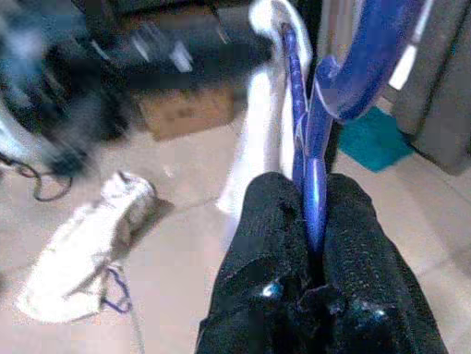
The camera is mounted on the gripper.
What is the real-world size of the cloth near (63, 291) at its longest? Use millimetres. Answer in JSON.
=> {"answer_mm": 468}
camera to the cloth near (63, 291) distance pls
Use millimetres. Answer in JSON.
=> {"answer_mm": 957}
